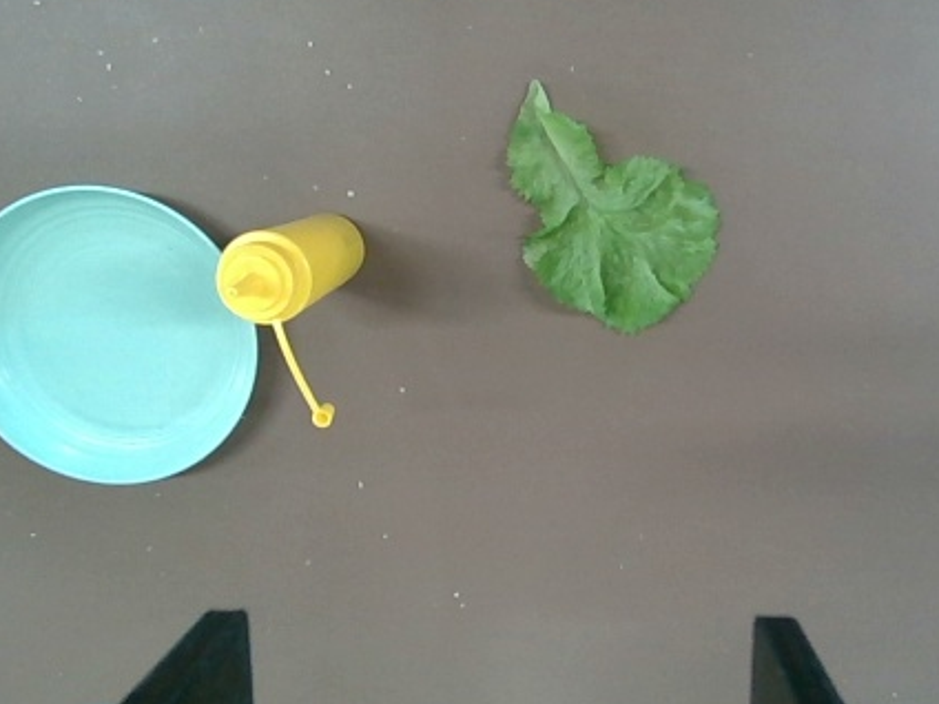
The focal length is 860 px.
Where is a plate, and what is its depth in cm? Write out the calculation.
Location: (100, 353)
Opposite edges: (36, 195), (161, 476)
Span in pixels = sqrt((161 - 36)^2 + (476 - 195)^2) = 308 px
Real span: about 19.7 cm
Depth = focal length * real span / span in pixels = 860 * 19.7 / 308 = 55.0 cm
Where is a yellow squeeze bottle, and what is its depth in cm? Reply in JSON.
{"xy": [277, 271], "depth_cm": 41.8}
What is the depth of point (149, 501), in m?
0.603
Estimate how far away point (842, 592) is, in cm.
62.6
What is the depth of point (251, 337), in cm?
55.8
